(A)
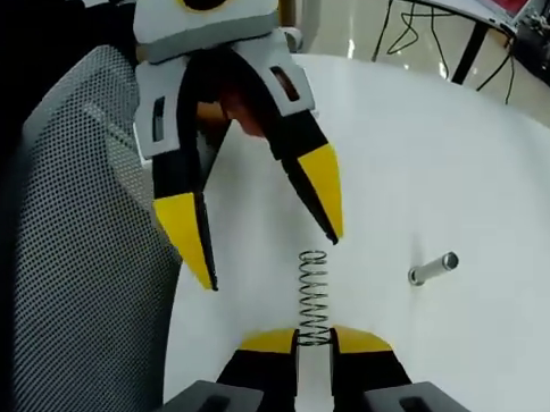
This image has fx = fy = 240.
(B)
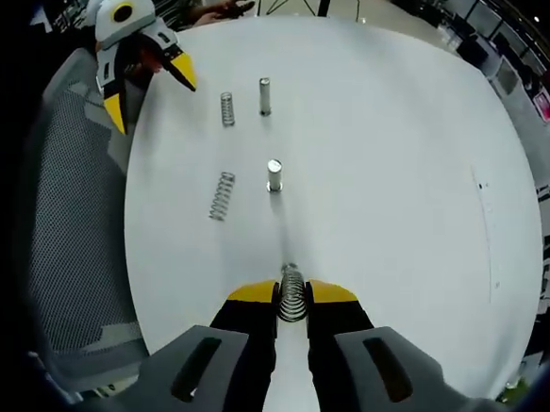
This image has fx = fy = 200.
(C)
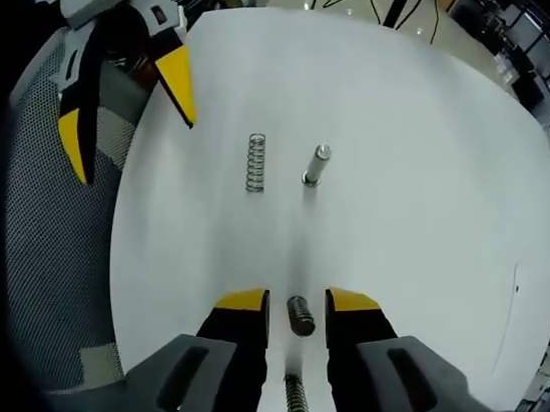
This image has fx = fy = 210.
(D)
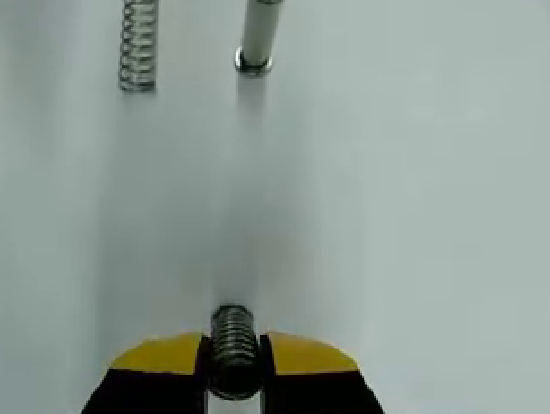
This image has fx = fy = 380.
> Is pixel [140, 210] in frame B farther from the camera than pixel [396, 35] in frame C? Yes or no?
no
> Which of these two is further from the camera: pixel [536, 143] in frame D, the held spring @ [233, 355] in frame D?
pixel [536, 143] in frame D
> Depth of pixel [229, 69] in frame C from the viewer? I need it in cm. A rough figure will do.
22
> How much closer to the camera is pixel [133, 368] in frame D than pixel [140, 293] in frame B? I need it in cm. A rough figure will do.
10
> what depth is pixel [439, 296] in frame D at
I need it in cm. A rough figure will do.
16
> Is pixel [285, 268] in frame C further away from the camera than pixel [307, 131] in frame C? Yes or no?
no
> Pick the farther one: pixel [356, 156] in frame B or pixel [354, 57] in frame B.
pixel [354, 57] in frame B
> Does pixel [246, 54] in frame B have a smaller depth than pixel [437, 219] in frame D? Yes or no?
no
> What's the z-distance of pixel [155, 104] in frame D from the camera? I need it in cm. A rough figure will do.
15
